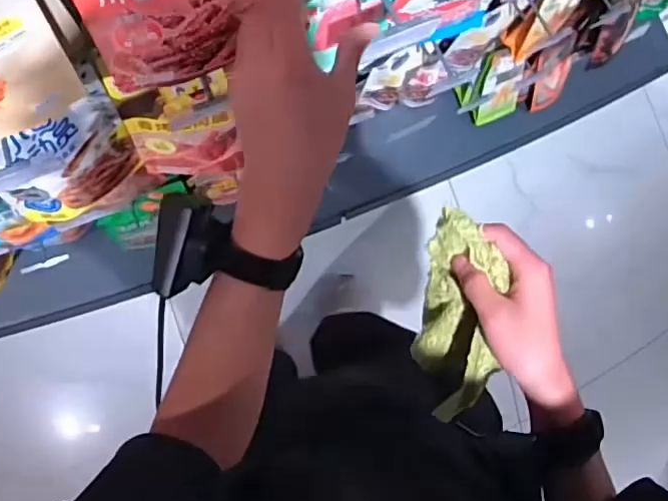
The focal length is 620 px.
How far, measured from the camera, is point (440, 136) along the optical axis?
154.3 centimetres

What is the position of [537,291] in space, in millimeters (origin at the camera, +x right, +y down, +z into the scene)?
(165, 36, 474)

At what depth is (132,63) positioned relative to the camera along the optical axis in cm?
42.4

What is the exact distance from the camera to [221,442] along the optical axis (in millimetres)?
441

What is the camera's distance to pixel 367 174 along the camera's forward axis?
1.508 meters

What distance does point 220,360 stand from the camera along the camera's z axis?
434 mm

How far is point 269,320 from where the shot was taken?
44.7 centimetres

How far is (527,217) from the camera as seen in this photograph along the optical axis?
1950 millimetres

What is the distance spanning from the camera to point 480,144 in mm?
1624

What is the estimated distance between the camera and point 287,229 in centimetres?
41.3
